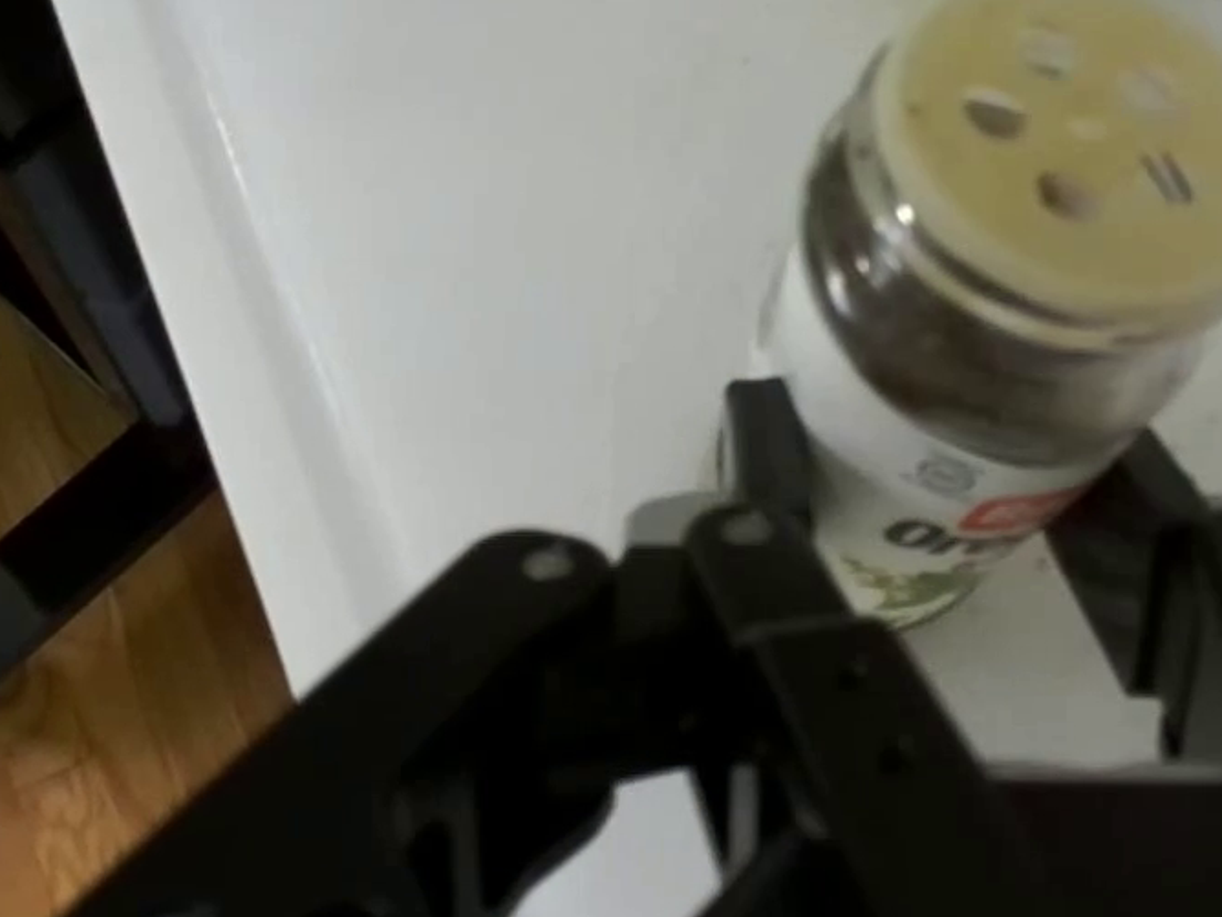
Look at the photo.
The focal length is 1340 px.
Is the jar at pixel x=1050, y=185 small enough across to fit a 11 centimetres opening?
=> yes
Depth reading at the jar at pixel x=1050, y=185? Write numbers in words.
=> twelve centimetres
